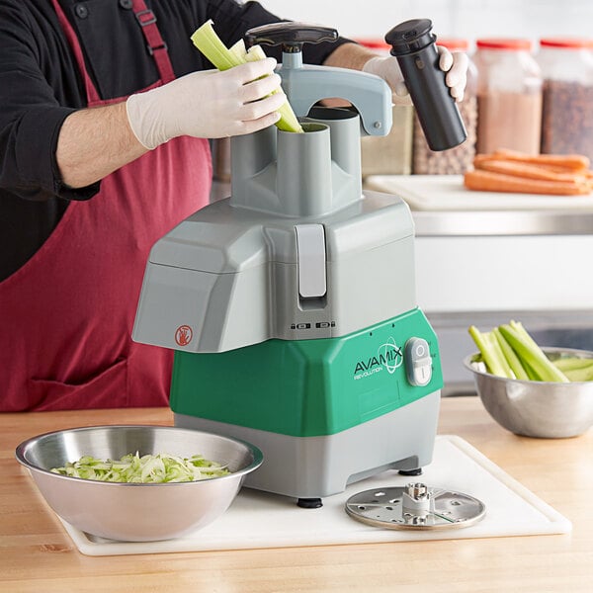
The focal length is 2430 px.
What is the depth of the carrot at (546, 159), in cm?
449.1
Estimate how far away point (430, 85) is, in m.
3.176
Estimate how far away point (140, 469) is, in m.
2.990
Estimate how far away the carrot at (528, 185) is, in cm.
443.9
